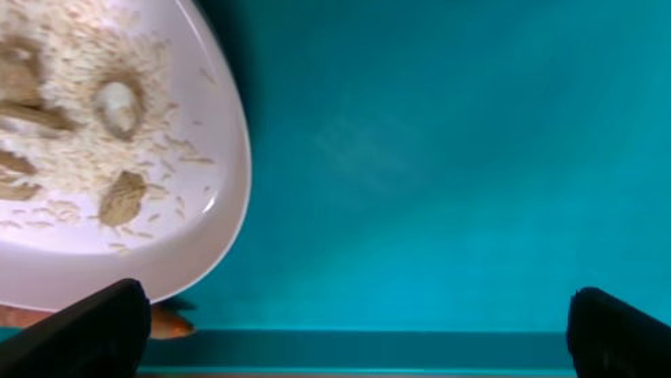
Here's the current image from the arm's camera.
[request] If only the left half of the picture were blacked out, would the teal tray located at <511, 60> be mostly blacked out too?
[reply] No
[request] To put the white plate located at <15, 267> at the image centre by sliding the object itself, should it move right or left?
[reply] Right
